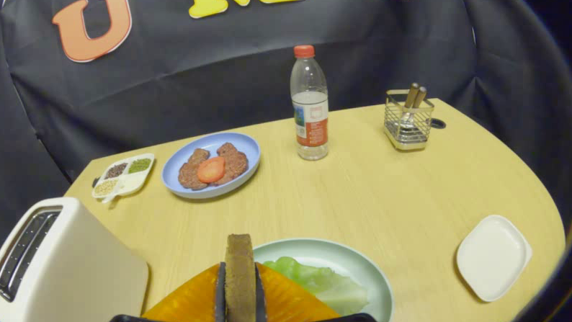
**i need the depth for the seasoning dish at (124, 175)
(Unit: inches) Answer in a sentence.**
The seasoning dish at (124, 175) appears at a camera distance of 17.0 inches.

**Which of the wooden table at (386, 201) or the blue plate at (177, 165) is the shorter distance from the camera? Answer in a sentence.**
Of the wooden table at (386, 201) and the blue plate at (177, 165), the shallower in depth is the wooden table.

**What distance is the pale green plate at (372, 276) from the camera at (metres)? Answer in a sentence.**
The z-distance from the camera to the pale green plate at (372, 276) is 0.211 metres.

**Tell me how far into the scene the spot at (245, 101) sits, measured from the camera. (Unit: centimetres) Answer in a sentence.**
In camera coordinates, the spot at (245, 101) has a depth of 65.9 centimetres.

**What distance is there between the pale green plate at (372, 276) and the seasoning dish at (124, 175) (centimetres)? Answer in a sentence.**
The real-world distance between the pale green plate at (372, 276) and the seasoning dish at (124, 175) is approximately 52.2 centimetres.

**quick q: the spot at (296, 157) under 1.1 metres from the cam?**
Yes

